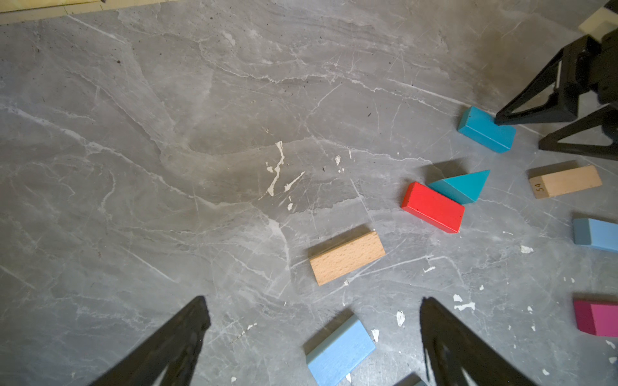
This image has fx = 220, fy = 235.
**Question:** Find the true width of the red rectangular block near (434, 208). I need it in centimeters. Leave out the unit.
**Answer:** 3.2

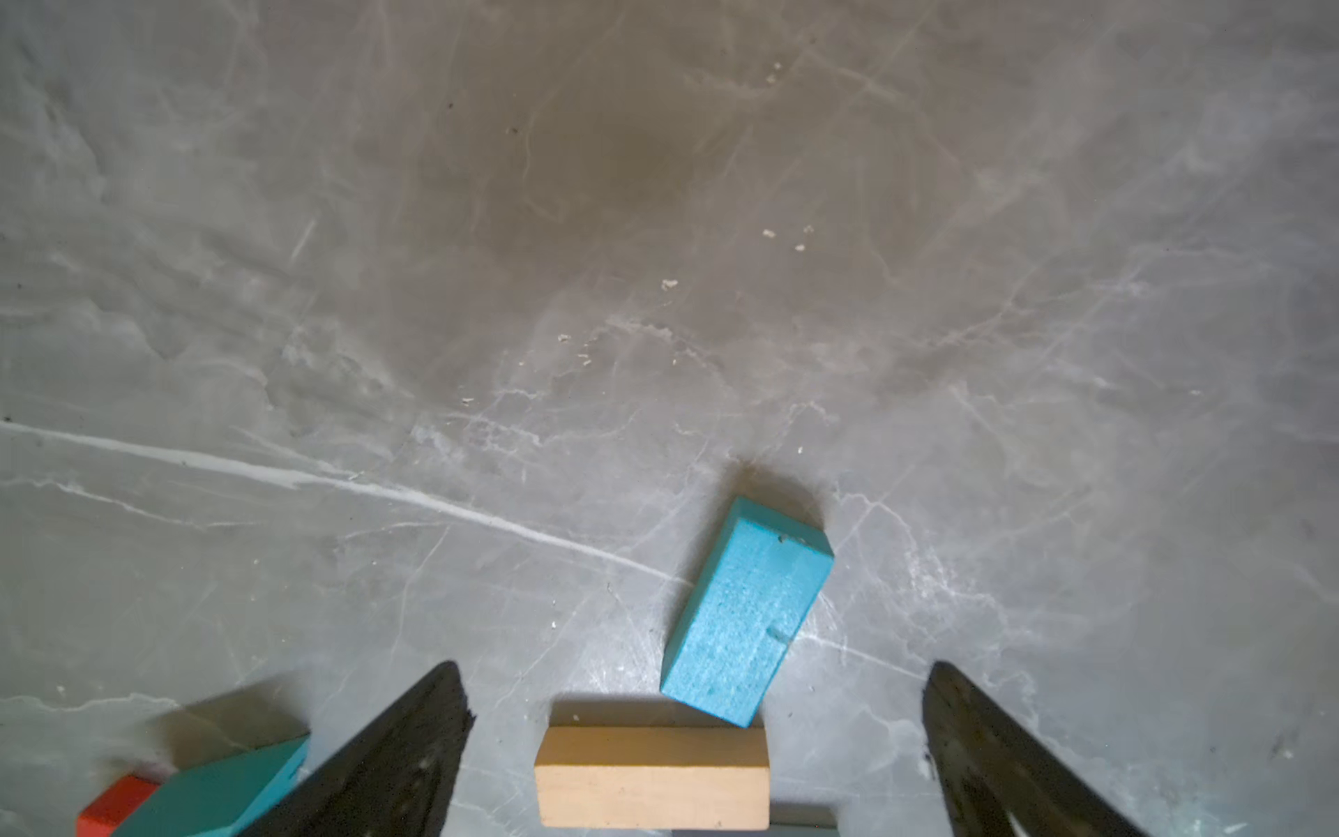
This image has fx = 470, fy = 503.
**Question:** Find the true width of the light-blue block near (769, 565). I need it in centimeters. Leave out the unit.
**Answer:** 3.2

